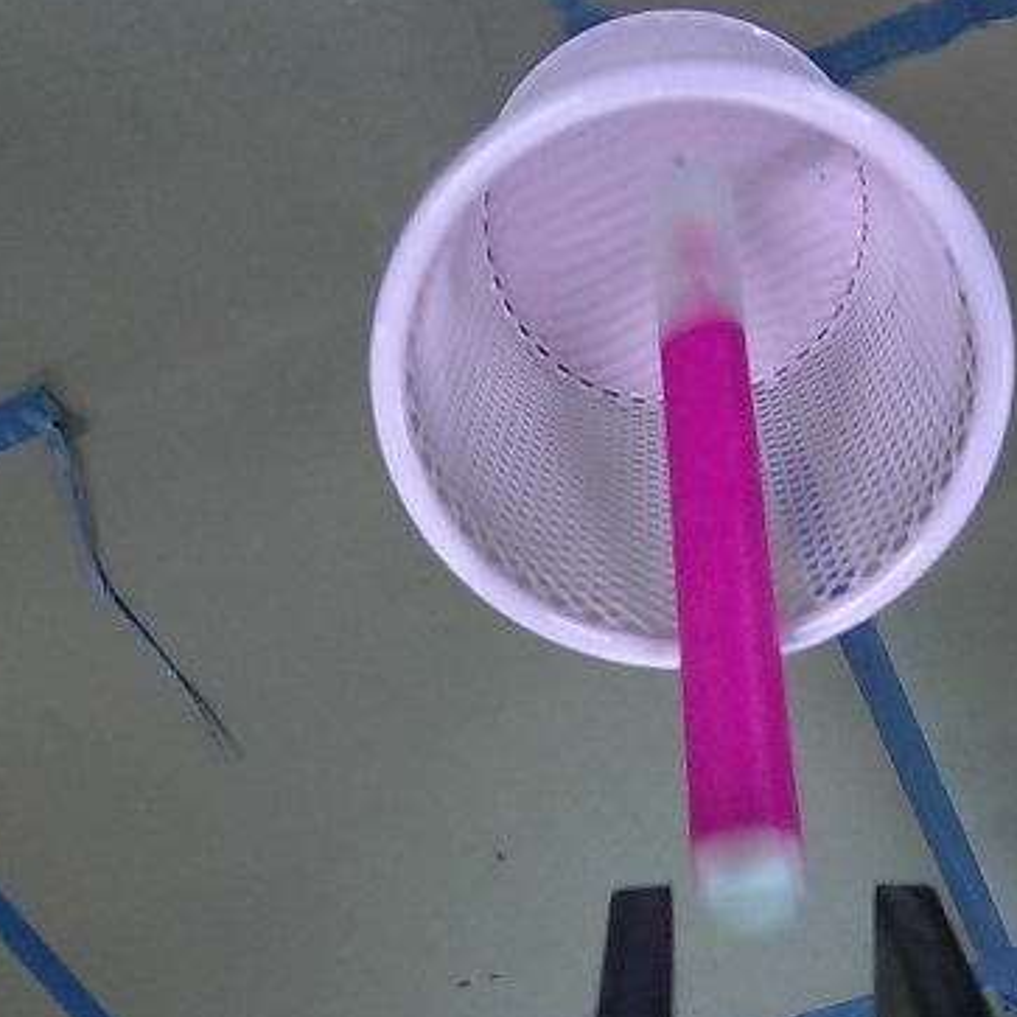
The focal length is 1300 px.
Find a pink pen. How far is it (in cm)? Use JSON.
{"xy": [732, 668], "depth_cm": 17.6}
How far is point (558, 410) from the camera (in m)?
0.262
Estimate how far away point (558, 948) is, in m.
0.357
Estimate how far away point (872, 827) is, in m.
0.341
